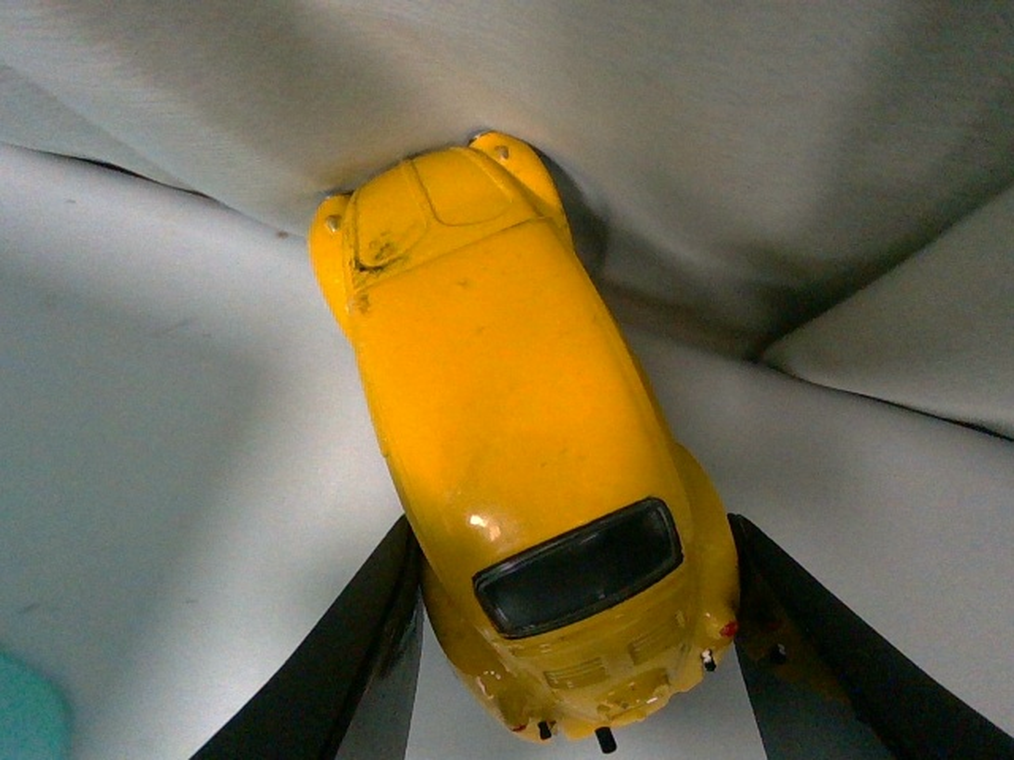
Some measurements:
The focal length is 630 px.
The physical width of the yellow beetle toy @ [507, 445] comes out to 3.3 cm.
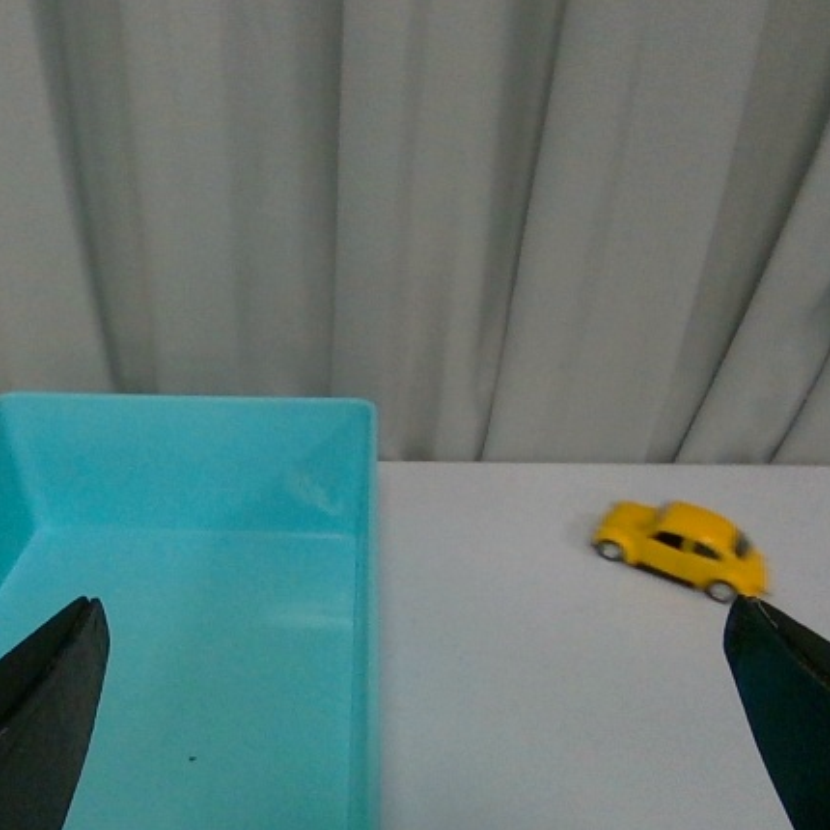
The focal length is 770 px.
The physical width of the toy @ [680, 547] comes out to 4.9 cm.
